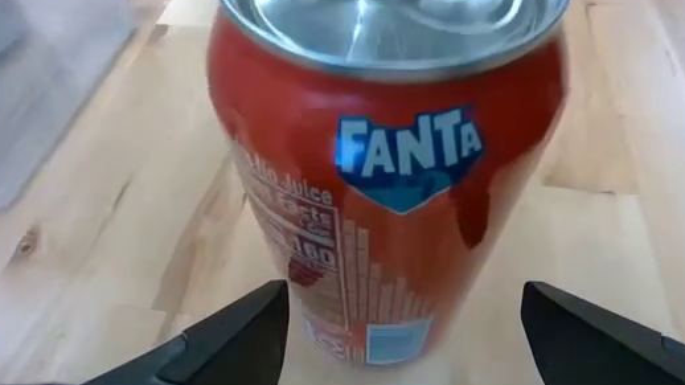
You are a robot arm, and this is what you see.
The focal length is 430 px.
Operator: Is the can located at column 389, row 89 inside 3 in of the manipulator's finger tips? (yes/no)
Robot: Yes.
